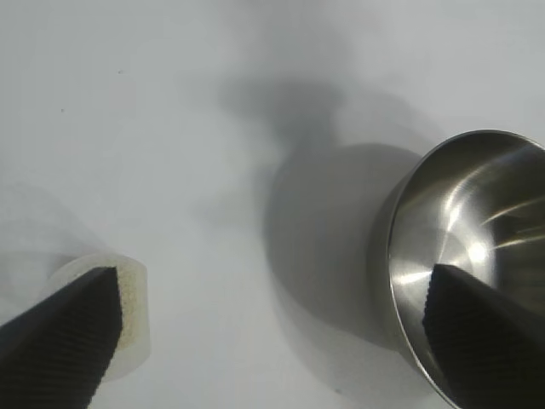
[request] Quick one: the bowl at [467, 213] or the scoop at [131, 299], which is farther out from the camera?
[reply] bowl
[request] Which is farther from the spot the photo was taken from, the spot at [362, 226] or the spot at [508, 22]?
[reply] spot at [508, 22]
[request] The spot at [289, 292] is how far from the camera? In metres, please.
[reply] 0.361
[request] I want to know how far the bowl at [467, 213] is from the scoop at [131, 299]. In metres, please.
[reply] 0.287
